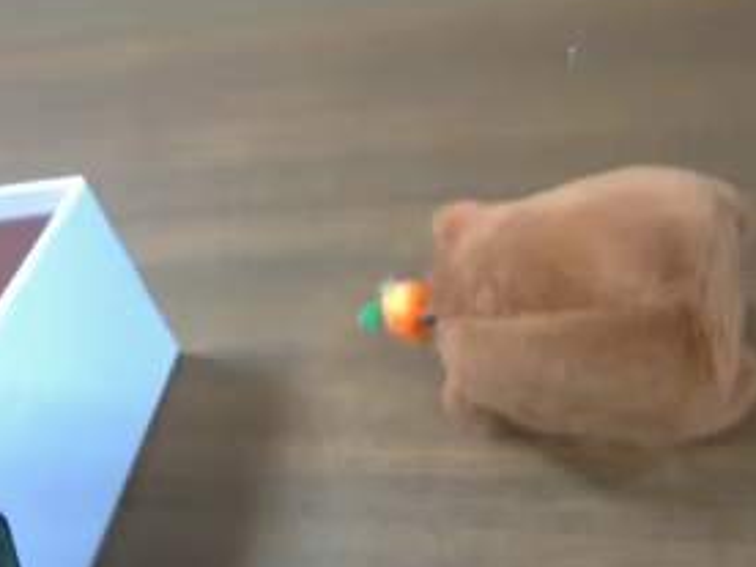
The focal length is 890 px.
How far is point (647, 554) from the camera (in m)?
0.264
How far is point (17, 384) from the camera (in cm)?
27.0
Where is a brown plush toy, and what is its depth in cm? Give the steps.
Position in the image: (582, 291)
Edge pixels: (556, 187), (583, 437)
Size in pixels = √((583 − 556)² + (437 − 187)²) = 251 px
Actual size ≈ 7.4 cm
Distance from the camera = focal length × actual size / size in pixels = 890 × 7.4 / 251 = 26.2 cm
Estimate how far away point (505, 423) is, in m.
0.314
